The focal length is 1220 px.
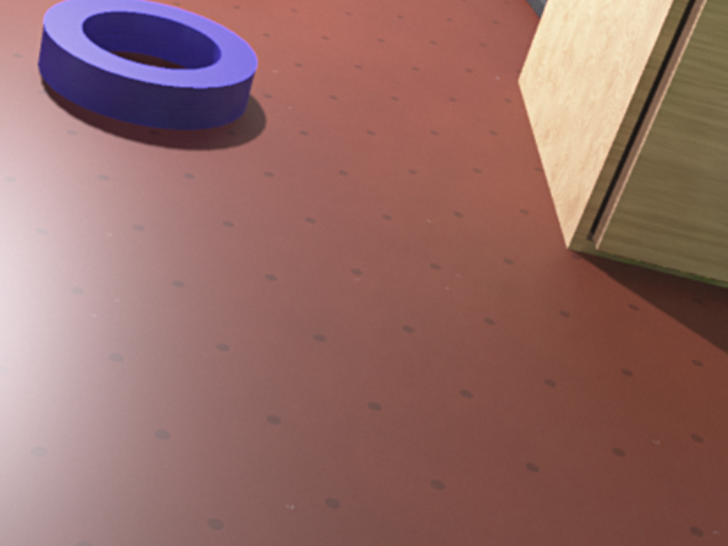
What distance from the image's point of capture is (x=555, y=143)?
0.696m

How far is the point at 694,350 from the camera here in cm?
56.9

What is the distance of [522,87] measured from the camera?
2.655ft

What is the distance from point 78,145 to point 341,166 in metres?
0.138

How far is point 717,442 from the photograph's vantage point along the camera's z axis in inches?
19.97

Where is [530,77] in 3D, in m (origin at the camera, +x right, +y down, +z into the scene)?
(0.106, -0.125, 0.792)

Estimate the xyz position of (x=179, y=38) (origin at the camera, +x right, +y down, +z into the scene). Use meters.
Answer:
(-0.104, -0.132, 0.685)

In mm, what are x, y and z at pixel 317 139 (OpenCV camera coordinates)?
(-25, -71, 656)

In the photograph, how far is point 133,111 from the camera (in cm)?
60.7

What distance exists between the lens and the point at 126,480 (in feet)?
1.271

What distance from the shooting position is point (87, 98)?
0.608m

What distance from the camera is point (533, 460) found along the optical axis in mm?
461

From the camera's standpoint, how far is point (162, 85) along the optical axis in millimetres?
602
